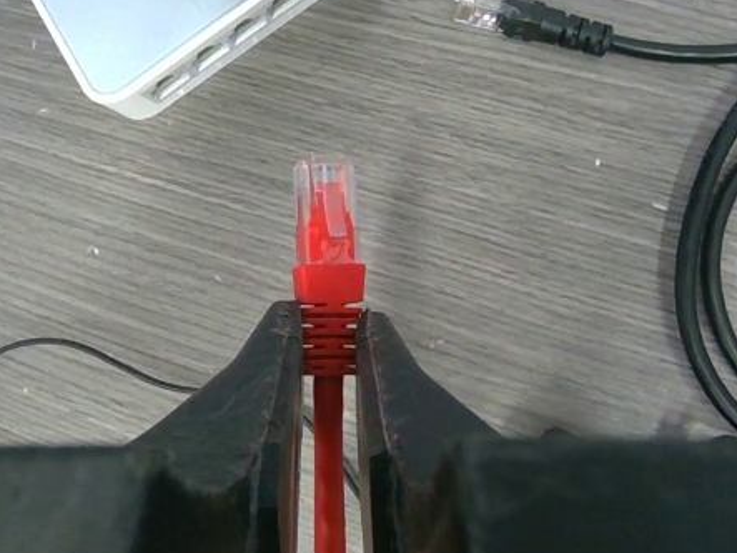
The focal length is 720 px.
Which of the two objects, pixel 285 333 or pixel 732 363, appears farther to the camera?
pixel 732 363

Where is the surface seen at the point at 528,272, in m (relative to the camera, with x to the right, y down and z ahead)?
(0.047, -0.001, 0.216)

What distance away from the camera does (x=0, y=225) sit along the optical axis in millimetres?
245

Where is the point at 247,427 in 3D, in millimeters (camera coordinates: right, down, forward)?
(-15, 18, 86)

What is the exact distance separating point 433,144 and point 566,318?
6.6 centimetres

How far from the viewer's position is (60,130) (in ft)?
0.80

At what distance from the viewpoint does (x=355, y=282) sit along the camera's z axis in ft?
0.47

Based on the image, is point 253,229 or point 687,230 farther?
point 253,229

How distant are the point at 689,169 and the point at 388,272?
0.09m

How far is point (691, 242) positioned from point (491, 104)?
70 mm

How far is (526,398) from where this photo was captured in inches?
8.45

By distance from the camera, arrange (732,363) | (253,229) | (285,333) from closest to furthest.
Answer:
(285,333) < (732,363) < (253,229)

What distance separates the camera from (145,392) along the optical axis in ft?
0.77

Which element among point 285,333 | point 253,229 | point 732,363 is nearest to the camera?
point 285,333

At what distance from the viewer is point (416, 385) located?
0.334 ft

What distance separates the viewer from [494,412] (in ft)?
0.71

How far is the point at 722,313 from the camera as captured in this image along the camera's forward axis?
0.650ft

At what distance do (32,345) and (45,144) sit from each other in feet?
0.23

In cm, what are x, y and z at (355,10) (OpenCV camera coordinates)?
(-0.4, -8.5, 22.7)

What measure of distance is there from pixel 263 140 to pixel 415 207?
5.4cm

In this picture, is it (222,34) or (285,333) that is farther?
(222,34)

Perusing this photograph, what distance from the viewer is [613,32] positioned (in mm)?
213

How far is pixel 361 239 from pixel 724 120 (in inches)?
4.26
